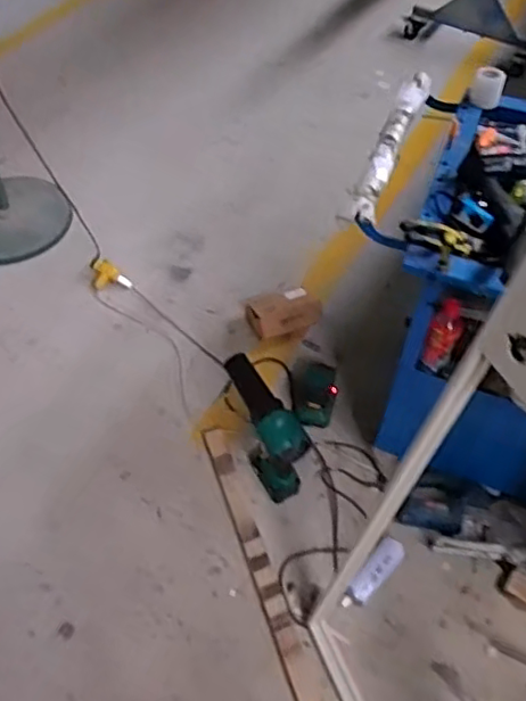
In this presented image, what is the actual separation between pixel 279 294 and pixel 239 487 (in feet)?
1.925

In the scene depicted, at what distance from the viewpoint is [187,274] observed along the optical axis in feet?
6.648

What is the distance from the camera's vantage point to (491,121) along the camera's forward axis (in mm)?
1389

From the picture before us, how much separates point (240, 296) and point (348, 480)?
790mm

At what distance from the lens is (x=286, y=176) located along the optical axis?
8.985 ft

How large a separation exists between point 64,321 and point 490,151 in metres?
1.385

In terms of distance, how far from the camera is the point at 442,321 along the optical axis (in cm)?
127.7

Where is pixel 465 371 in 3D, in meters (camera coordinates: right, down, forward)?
(0.264, 0.027, 0.875)

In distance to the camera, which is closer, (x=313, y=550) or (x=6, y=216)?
(x=313, y=550)

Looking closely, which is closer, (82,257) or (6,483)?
(6,483)

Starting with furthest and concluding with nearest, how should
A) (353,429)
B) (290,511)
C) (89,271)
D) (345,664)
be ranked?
(89,271), (353,429), (290,511), (345,664)

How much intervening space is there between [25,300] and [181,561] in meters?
0.997

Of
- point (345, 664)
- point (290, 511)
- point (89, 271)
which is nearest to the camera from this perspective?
point (345, 664)

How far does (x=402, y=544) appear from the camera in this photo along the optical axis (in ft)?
5.250

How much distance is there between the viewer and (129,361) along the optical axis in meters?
1.964

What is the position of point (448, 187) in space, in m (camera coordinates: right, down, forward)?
(0.356, -0.315, 1.264)

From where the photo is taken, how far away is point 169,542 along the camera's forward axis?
5.354 ft

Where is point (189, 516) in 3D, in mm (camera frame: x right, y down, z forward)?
(-177, 398, 1663)

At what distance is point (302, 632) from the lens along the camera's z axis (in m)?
1.486

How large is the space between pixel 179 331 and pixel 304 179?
3.669 feet

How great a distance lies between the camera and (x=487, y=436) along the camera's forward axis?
1518 millimetres

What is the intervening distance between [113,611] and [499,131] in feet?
4.403

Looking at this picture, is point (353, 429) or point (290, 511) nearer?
point (290, 511)
